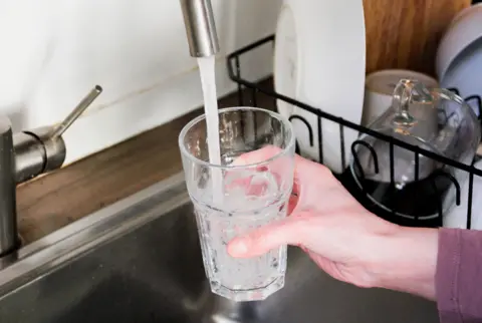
Which one's further back, the spot at 51,272 or the spot at 134,176?
spot at 134,176
Find the distance between the metal faucet handle at 46,143 and the camera. Answer in cm. Digits only.
82.3
Taking depth into account, what's the distance between the spot at 51,272 and the metal faucet handle at 46,143? Answer in cm. Digits only.
10.2
Let me know the depth of the clear glass tumbler. Answer in cm. Digits only.
75.4
What's the depth of the spot at 333,254 in this frame? Answer in cm. Digits only.
77.0
Give me the depth of the spot at 39,226. Answer in cm. Digits only.
86.6
